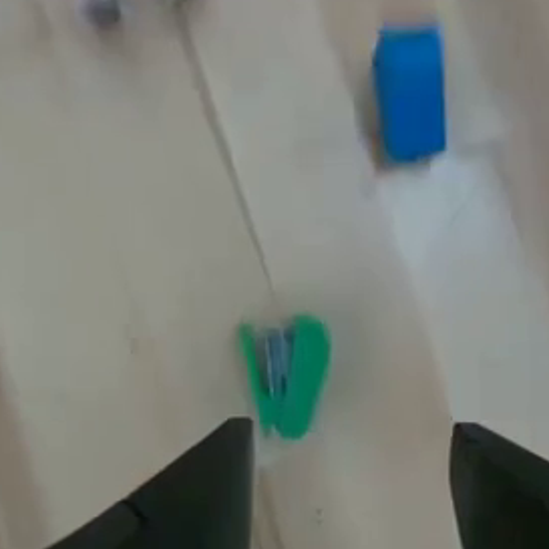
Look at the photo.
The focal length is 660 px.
Input: To slide the small blue stapler located at (409, 91) away from the small green stapler located at (286, 379), which way do I push it, left or right, from the camera's view?
Output: Right
Input: From the camera's viewpoint, would 'go left of the small blue stapler located at (409, 91)' be a good hint for finding the small green stapler located at (286, 379)?
Output: Yes
